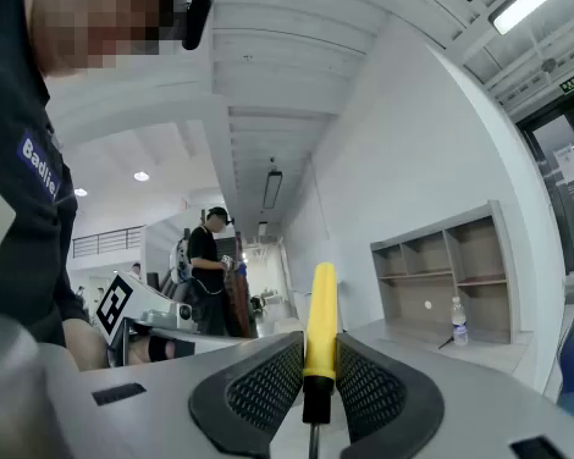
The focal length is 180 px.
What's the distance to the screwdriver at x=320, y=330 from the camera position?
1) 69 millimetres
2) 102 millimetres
2
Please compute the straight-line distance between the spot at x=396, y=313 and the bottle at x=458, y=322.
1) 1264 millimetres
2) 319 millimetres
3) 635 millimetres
3
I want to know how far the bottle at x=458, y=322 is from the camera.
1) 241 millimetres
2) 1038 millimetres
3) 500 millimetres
3
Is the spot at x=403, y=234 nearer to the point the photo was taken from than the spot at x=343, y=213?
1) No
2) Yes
2
